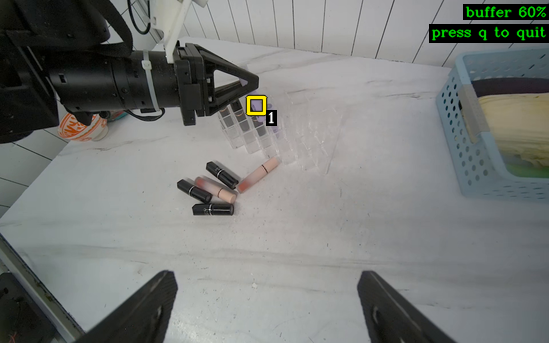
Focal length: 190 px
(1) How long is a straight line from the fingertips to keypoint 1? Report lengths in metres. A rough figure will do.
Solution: Distance from the claw tips to keypoint 1 is estimated at 0.27 m.
